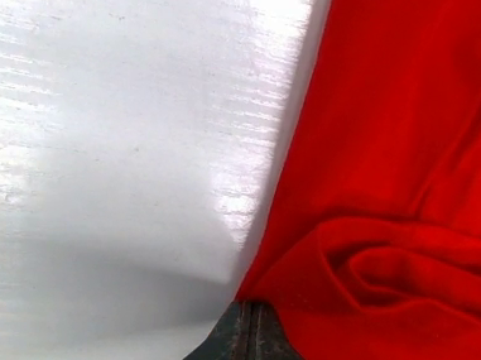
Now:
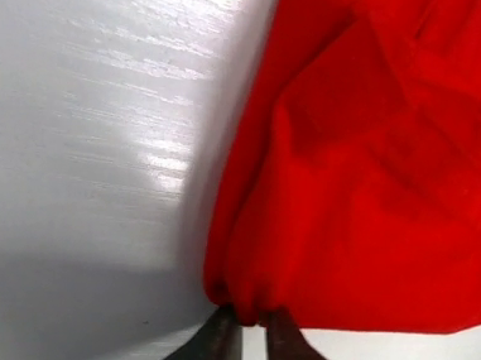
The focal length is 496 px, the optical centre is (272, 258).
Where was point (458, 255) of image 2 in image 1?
out of view
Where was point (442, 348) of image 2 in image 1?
out of view
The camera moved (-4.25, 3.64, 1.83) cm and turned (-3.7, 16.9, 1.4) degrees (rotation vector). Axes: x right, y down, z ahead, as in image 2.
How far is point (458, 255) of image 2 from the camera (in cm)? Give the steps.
Match in image 1: out of view, so can't triangulate
Depth: about 18.6 cm
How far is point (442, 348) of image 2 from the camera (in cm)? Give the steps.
Match in image 1: out of view, so can't triangulate
Depth: about 23.7 cm
